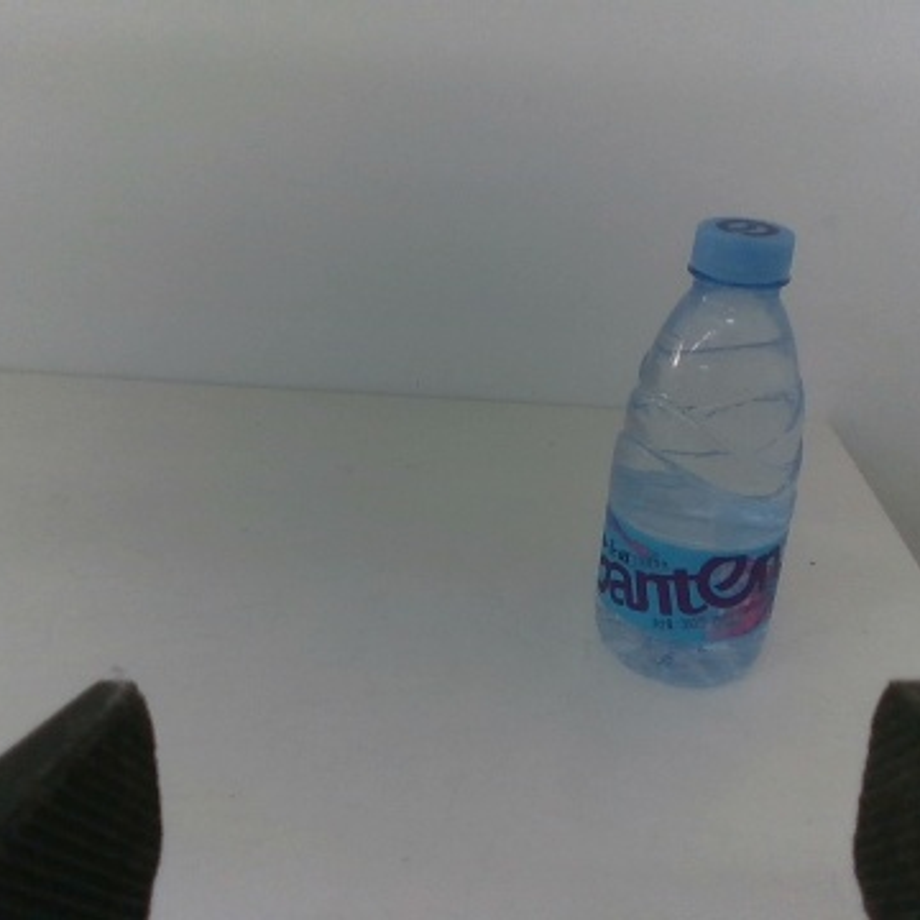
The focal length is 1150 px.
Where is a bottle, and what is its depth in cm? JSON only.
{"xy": [709, 448], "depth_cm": 37.1}
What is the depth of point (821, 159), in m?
0.575
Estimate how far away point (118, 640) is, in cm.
41.9
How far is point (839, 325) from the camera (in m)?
0.613
